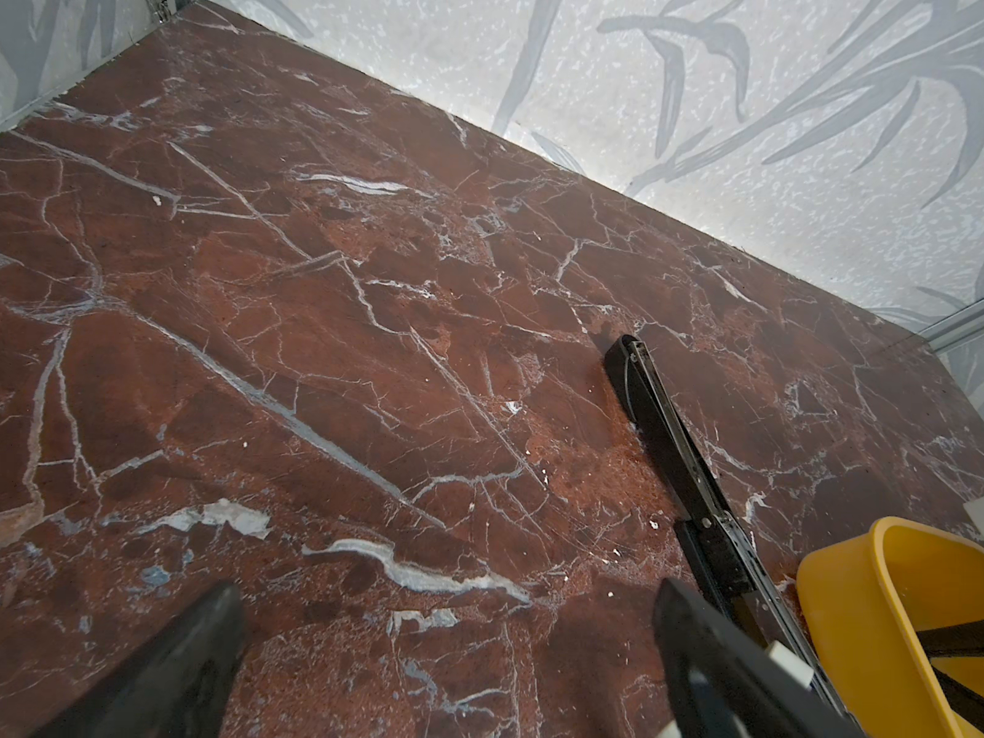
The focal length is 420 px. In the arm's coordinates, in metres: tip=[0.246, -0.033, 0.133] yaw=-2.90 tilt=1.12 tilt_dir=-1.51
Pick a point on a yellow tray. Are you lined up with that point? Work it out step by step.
Yellow tray: at (861, 585)
Going straight down, the gripper lands at: (349, 649)
Error right in the picture: about 0.312 m
Error up in the picture: about 0.031 m
Picture right, in the arm's axes = (cos(yaw), sin(yaw)) = (cos(-2.90), sin(-2.90)) = (-0.971, -0.239)
Picture up, in the arm's axes = (-sin(yaw), cos(yaw)) = (0.239, -0.971)
Move = error right * picture right + error up * picture up = 0.312 * (-0.971, -0.239) + 0.031 * (0.239, -0.971) = (-0.296, -0.105) m
New position = tip + move = (0.246, -0.033) + (-0.296, -0.105) = (-0.050, -0.138) m
Distance to move = sqrt((-0.296)^2 + (-0.105)^2) = 0.314 m
Lined up (within 0.02 m)? 0.314 >= 0.02, so no
